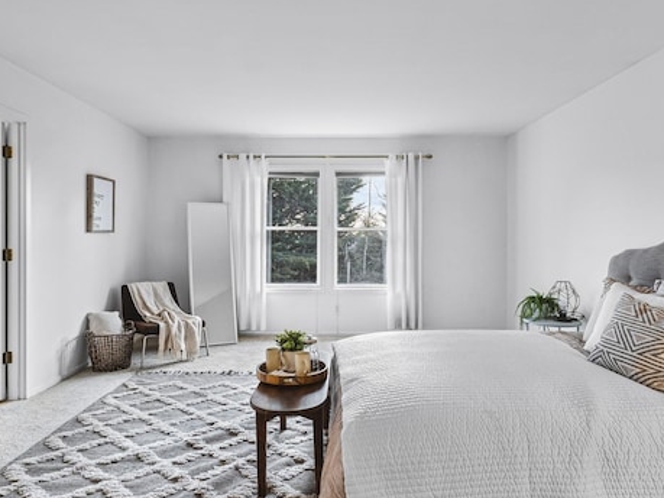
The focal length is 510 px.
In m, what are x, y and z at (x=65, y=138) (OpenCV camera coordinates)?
(-2.31, -0.96, 4.39)

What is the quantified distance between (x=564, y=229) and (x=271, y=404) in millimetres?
3499

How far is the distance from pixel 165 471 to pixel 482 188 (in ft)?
15.8

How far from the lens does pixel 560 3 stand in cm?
264

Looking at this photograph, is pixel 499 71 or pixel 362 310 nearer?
pixel 499 71

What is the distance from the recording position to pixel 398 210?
616 cm

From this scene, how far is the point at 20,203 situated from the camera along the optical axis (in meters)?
3.83

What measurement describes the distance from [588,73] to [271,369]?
3142 millimetres

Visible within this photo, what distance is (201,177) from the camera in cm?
625

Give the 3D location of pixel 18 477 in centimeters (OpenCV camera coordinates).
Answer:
(-159, 115, 262)

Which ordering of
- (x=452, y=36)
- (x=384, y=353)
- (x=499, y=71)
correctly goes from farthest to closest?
(x=499, y=71), (x=452, y=36), (x=384, y=353)

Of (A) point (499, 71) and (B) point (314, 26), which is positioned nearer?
(B) point (314, 26)

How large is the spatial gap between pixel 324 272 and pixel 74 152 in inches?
120

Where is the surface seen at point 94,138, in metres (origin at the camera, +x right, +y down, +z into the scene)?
(-2.29, -1.07, 4.89)

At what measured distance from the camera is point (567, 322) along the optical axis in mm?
4096

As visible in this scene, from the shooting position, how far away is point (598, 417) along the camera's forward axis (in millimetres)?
1812

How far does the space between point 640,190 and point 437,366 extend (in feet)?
7.59

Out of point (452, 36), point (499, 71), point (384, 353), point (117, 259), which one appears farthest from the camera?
point (117, 259)

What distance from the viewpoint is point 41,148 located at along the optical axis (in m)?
4.03

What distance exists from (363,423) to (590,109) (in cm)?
360

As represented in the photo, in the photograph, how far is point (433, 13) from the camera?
9.03 ft

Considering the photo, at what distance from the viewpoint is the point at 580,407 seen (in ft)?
6.09
